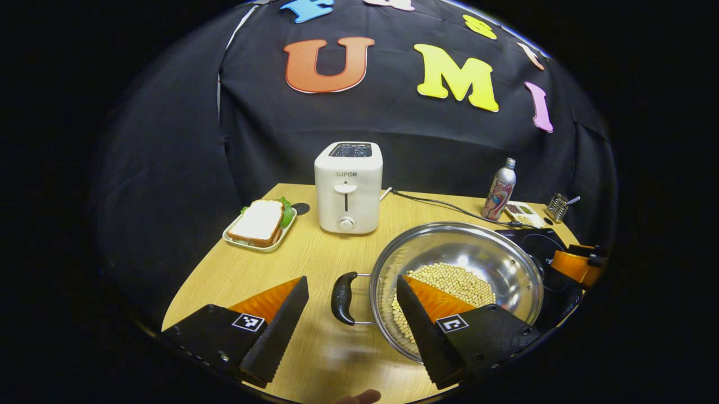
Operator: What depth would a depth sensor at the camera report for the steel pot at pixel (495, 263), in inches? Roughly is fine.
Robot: 9
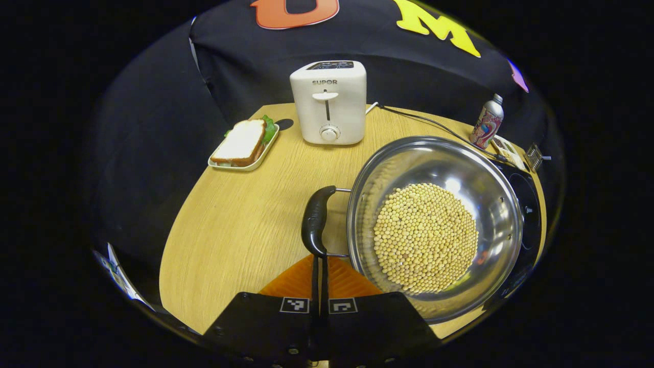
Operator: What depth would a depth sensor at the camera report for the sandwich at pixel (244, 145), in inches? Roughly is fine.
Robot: 10
